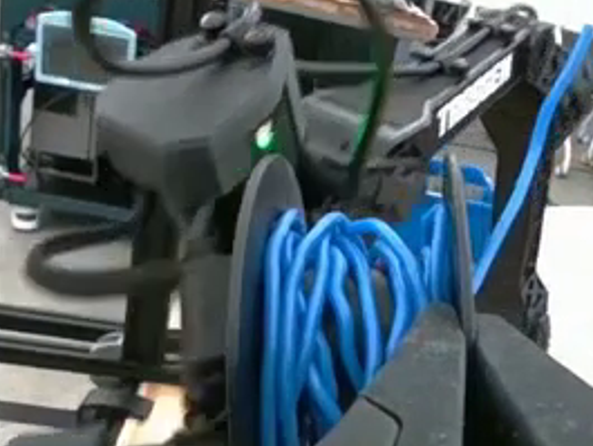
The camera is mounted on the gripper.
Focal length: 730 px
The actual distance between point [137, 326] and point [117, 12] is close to 5.9 ft.
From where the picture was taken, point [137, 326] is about 2.4 ft away.
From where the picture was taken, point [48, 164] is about 8.8 ft away.
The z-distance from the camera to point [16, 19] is 7.7 ft.
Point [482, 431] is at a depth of 0.3 ft.
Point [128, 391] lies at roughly 2.4 ft from the camera.
